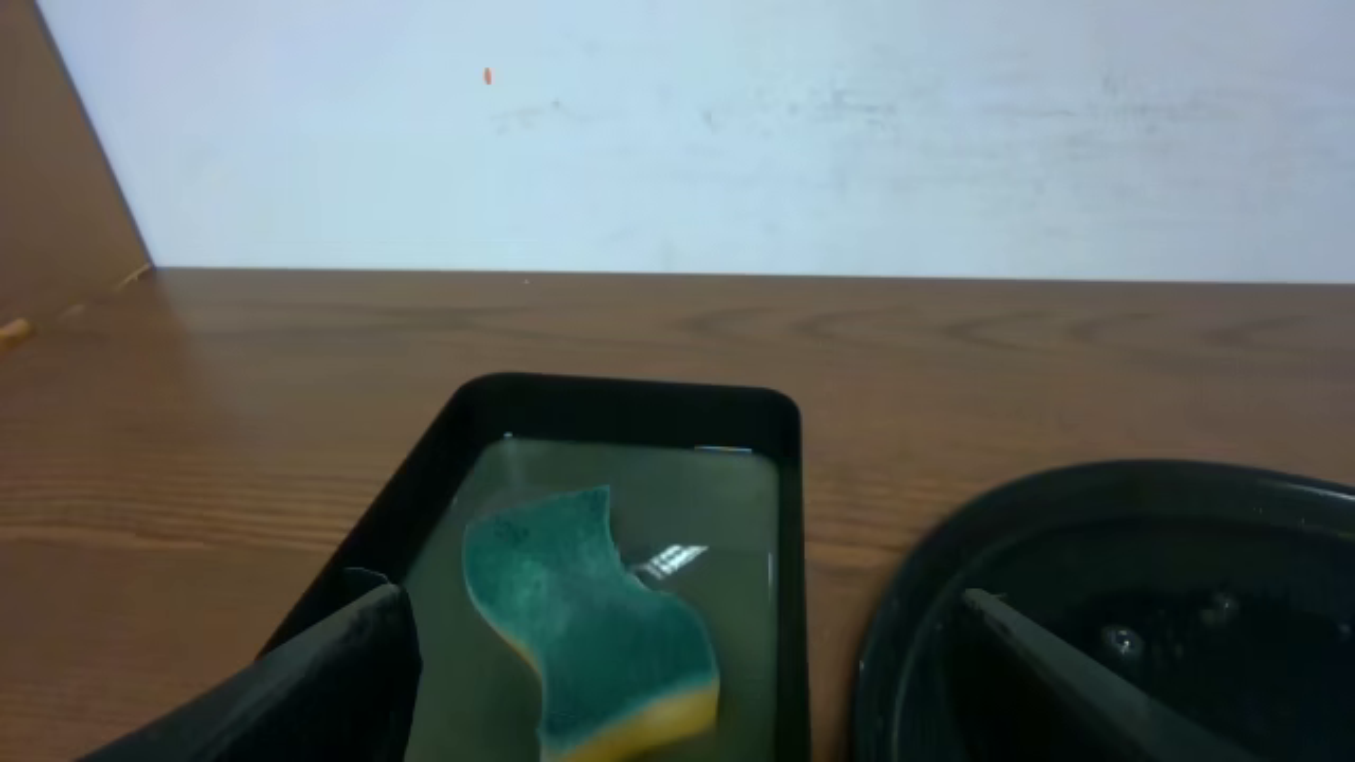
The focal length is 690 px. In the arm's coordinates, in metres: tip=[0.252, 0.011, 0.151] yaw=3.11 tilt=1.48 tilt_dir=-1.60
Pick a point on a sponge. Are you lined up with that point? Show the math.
Sponge: at (608, 636)
Going straight down, the gripper lands: below the image
Offset right in the image ≈ -0.026 m
Offset up in the image ≈ 0.102 m
Image right, in the arm's axes = (cos(yaw), sin(yaw)) = (cos(3.11), sin(3.11)) = (-1.000, 0.032)
Image up, in the arm's axes = (-sin(yaw), cos(yaw)) = (-0.032, -1.000)
Move = offset right × image right + offset up × image up = -0.026 × (-1.000, 0.032) + 0.102 × (-0.032, -1.000) = (0.023, -0.103) m
New position = tip + move = (0.252, 0.011) + (0.023, -0.103) = (0.275, -0.092) m
Distance to move = √(0.023² + (-0.103)²) = 0.106 m
Lined up (within 0.02 m)? 0.106 ≥ 0.02, so no
